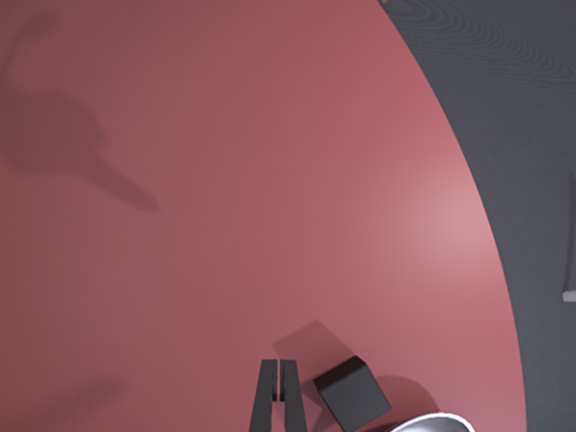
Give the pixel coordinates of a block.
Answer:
(352, 394)

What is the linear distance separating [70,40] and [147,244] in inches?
13.00

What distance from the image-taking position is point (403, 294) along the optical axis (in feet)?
0.866

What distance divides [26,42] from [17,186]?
26.7 cm

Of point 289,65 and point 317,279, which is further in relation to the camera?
point 289,65

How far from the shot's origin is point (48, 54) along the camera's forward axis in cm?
30.9

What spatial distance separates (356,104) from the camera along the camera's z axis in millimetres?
304

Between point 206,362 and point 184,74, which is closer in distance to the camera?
point 206,362

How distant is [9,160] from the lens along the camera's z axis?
0.895 feet

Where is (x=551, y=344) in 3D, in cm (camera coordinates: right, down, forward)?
(143.4, 70.3, 116.0)

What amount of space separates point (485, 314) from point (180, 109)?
0.377m

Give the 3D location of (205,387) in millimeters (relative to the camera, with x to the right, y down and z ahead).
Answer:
(-72, 150, 238)

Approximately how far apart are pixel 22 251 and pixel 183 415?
243 mm

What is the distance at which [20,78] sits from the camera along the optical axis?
30.0 centimetres

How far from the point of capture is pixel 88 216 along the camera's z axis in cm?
26.5

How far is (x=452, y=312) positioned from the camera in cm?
26.2

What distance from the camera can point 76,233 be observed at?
260 millimetres
